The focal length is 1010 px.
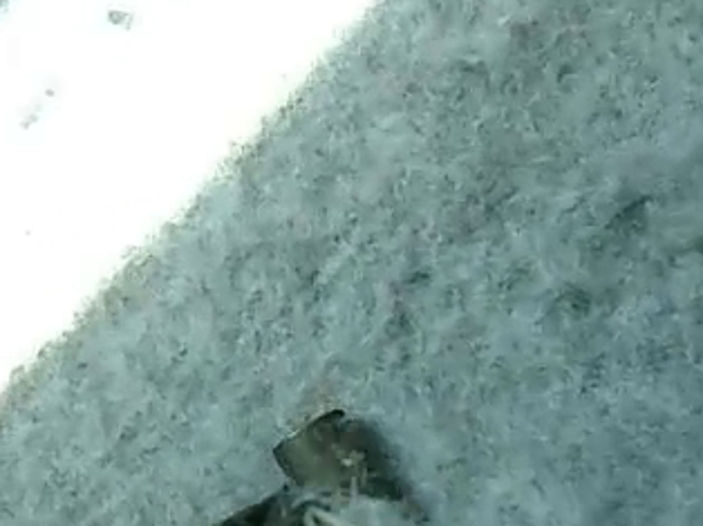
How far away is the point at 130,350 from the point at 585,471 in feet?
0.36

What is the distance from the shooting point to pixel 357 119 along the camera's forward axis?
22.8 cm

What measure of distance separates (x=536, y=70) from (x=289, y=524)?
5.13 inches

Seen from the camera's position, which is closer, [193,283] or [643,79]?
[643,79]

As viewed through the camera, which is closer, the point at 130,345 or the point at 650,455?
the point at 650,455

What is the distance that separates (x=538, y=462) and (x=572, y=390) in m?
0.02

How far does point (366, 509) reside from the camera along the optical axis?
211 mm

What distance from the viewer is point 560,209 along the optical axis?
8.31 inches

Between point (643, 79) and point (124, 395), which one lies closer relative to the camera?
point (643, 79)

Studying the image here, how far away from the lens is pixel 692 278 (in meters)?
0.20

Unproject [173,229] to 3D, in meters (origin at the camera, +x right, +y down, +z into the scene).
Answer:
(-0.042, -0.008, 0.239)

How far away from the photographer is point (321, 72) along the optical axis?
0.760 feet

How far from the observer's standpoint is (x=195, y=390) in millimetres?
233

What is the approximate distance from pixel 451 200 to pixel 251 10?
66 mm

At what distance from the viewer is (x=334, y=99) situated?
0.23m

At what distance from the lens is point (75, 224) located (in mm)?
248

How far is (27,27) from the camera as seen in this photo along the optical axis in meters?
0.26

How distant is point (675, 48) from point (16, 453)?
177 mm

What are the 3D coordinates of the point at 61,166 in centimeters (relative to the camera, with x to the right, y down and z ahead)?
(-7.1, -2.4, 25.1)

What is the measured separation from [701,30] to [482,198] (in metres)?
0.05

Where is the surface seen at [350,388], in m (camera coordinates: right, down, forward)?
(0.000, 0.028, 0.221)

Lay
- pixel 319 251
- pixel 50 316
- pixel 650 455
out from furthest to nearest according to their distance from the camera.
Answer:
1. pixel 50 316
2. pixel 319 251
3. pixel 650 455

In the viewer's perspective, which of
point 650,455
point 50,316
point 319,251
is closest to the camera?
point 650,455
